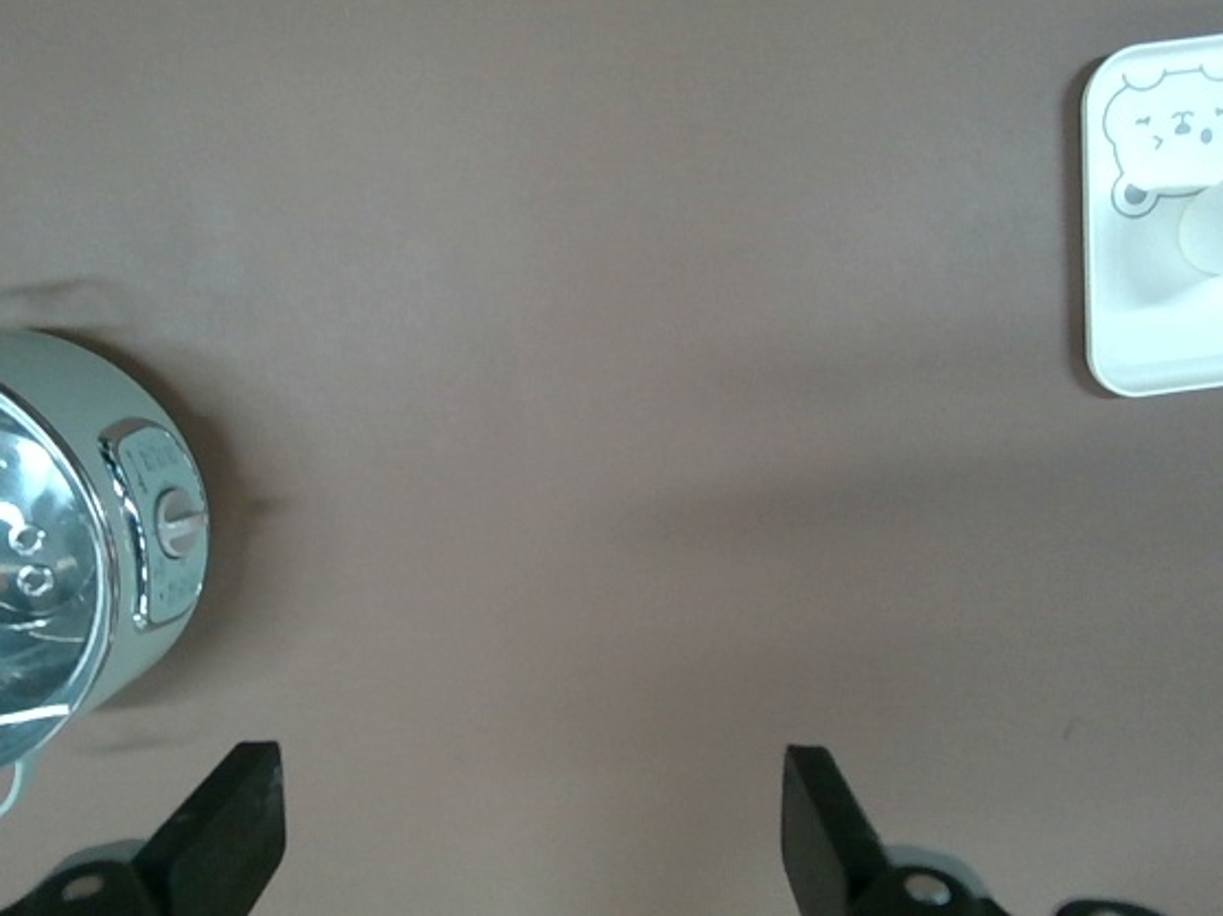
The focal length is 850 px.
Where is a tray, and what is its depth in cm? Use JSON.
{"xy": [1169, 340], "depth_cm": 56.3}
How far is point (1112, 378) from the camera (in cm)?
56.4
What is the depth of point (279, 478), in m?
0.569
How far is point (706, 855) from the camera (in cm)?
62.3
